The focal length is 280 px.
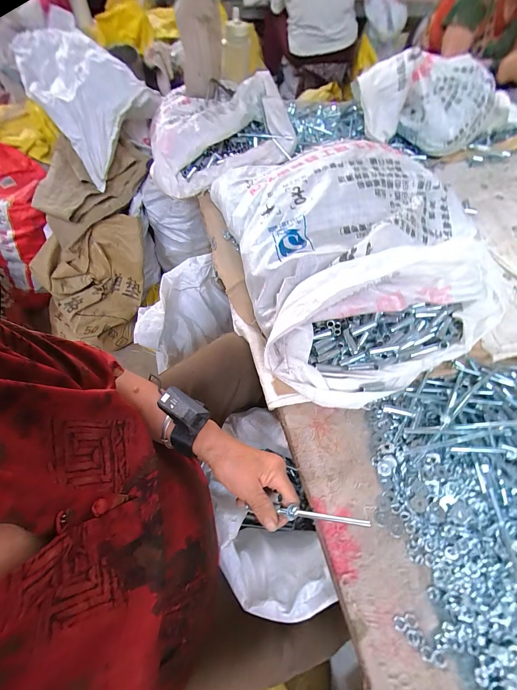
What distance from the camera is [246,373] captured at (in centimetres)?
50.6

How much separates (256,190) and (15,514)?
0.599 metres

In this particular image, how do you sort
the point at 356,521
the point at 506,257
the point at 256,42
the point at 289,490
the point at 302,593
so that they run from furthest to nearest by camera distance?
the point at 256,42, the point at 506,257, the point at 302,593, the point at 289,490, the point at 356,521

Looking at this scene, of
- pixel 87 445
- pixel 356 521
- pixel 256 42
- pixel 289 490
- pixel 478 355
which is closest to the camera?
pixel 87 445

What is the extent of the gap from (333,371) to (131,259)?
712 millimetres

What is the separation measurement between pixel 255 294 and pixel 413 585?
0.453 m

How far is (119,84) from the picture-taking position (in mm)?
764

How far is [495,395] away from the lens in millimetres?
447

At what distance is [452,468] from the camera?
0.388 meters

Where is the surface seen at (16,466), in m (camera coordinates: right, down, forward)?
(-0.165, 0.083, 0.177)

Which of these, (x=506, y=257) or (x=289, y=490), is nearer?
(x=289, y=490)

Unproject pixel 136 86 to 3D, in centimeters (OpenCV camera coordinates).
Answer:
(-32.5, -67.8, 78.0)

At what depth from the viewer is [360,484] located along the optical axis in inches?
15.14

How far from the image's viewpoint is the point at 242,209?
0.566m

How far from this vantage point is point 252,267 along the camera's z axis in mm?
502

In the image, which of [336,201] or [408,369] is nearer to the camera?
[408,369]

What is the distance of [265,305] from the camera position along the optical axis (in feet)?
1.600

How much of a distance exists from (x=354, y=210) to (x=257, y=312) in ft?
0.823

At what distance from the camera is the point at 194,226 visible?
916 mm

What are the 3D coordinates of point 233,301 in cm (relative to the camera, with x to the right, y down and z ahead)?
(-4.9, -8.0, 54.7)

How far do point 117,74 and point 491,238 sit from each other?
3.360 ft

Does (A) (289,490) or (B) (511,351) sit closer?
(A) (289,490)

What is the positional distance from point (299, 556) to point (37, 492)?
1.352 ft
